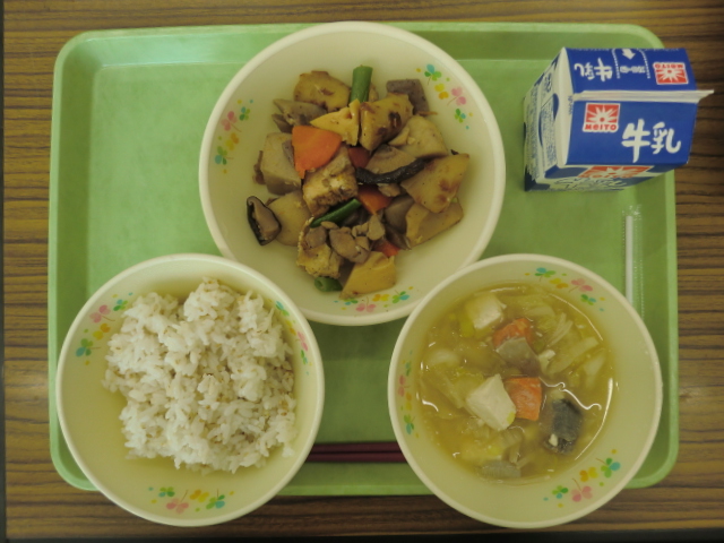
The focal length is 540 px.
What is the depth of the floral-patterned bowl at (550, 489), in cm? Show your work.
Endpoints: (524, 253), (524, 529)
True size: about 15.1 cm
Size in pixels = 529 - 253 = 276 px
Depth = focal length * true size / size in pixels = 540 * 15.1 / 276 = 29.5 cm
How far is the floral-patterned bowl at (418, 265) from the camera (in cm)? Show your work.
Endpoints: (198, 173), (505, 173)
True size: about 17.5 cm
Size in pixels = 505 - 198 = 307 px
Depth = focal length * true size / size in pixels = 540 * 17.5 / 307 = 30.8 cm
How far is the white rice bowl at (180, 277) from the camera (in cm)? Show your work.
Endpoints: (190, 254), (190, 527)
True size: about 15.1 cm
Size in pixels = 527 - 254 = 273 px
Depth = focal length * true size / size in pixels = 540 * 15.1 / 273 = 29.9 cm
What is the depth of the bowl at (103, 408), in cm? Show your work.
Endpoints: (189, 254), (189, 527)
True size: about 15.1 cm
Size in pixels = 527 - 254 = 273 px
Depth = focal length * true size / size in pixels = 540 * 15.1 / 273 = 29.9 cm
